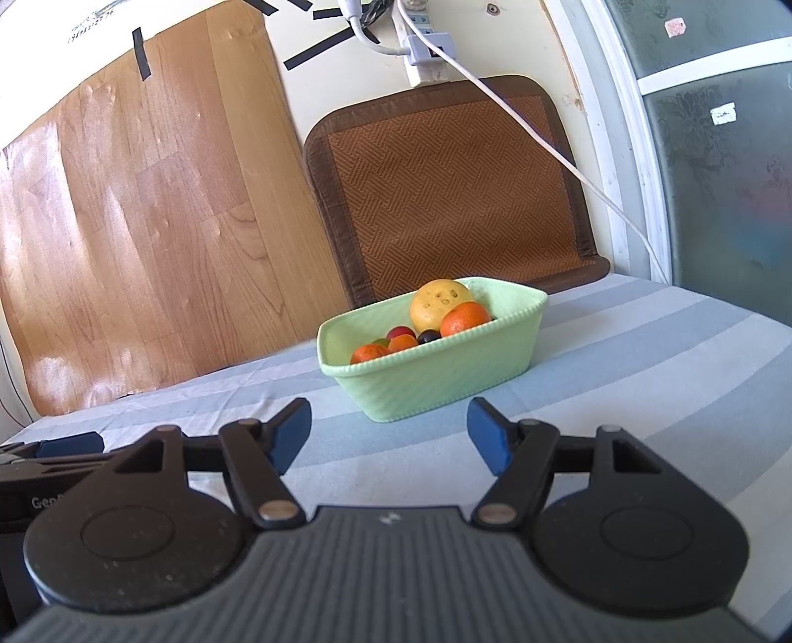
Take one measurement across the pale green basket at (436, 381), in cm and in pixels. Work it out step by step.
Real span ≈ 14.8 cm
Edge pixels: (333, 379), (544, 311)
Apparent span = √((544 - 333)² + (379 - 311)²) = 222 px
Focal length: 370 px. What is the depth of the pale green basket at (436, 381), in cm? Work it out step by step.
Depth = focal length · real span / apparent span = 370 · 14.8 / 222 = 24.7 cm
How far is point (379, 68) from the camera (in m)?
0.438
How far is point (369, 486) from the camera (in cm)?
19.2
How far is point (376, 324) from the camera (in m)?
0.384
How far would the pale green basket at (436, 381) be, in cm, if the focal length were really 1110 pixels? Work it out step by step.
Depth = focal length · real span / apparent span = 1110 · 14.8 / 222 = 74.0 cm
